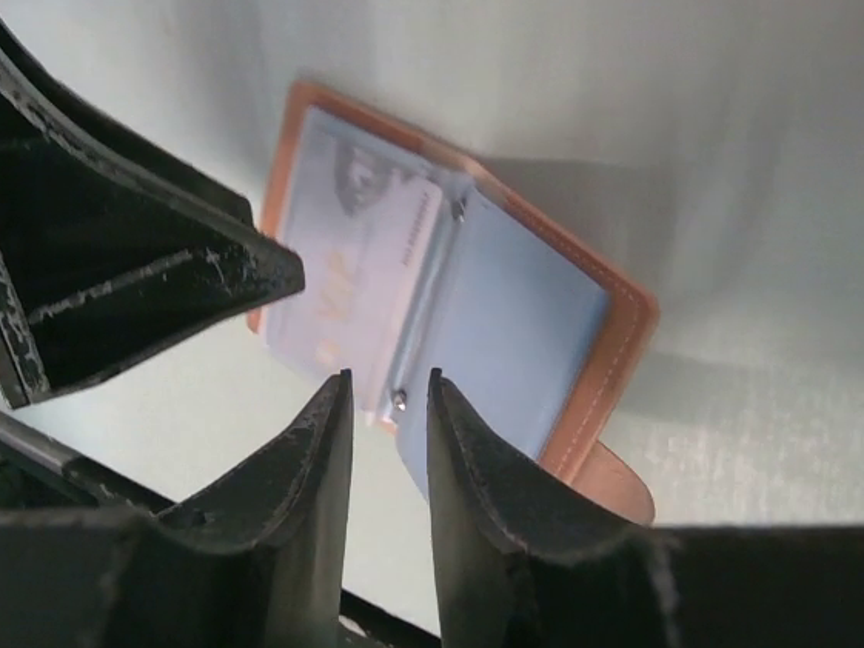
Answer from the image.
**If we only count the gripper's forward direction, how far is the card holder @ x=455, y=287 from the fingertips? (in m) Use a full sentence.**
The card holder @ x=455, y=287 lies ahead of the gripper tips, along the gripper axis, by 0.061 m.

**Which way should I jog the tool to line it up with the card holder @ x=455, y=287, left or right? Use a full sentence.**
To center on the card holder @ x=455, y=287, the arm must translate right.

